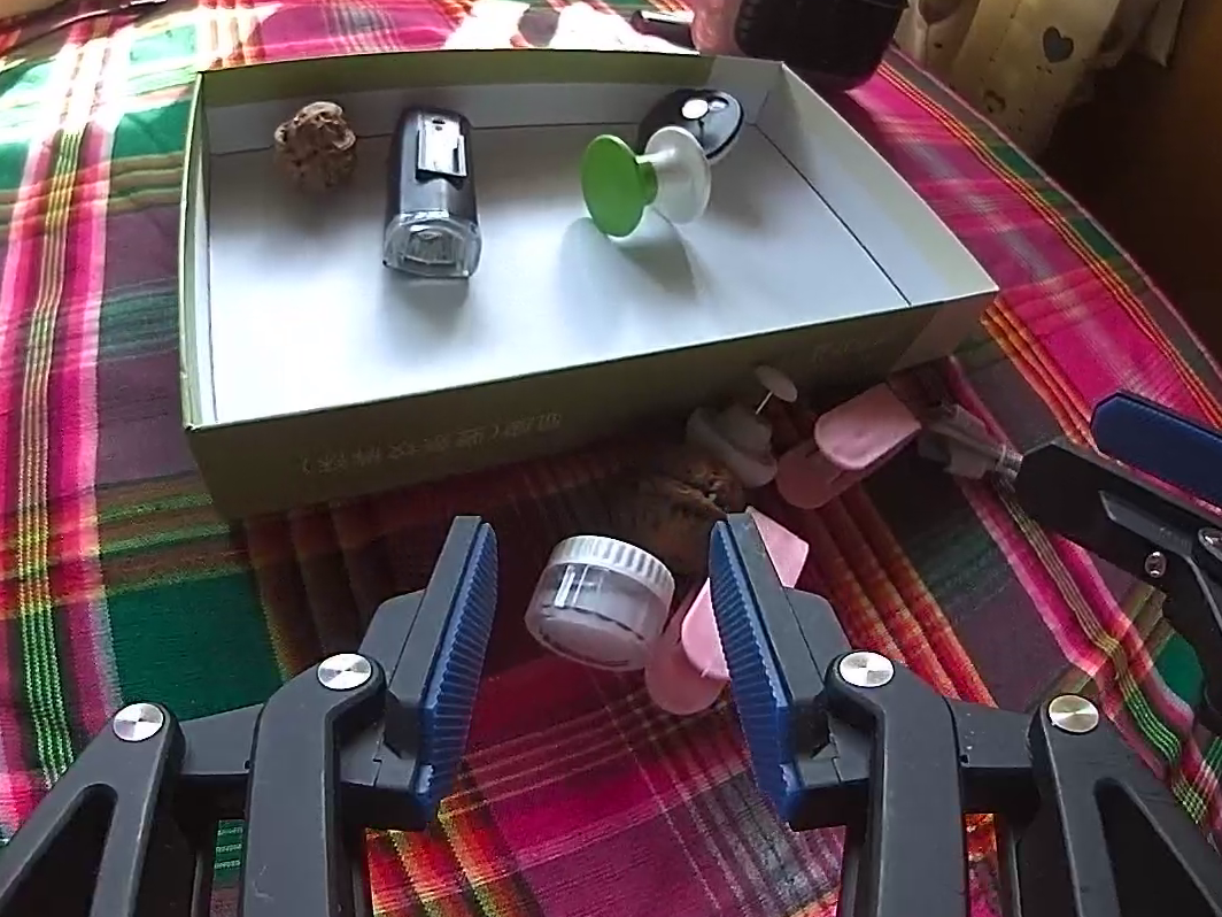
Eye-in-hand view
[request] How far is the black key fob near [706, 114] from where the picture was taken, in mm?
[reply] 259 mm
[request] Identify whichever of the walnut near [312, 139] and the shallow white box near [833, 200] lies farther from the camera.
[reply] the shallow white box
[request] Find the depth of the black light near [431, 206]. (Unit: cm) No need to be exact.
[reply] 19 cm
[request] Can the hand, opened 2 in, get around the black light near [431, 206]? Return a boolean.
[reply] true
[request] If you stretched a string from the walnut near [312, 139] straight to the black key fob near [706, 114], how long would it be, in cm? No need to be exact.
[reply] 15 cm
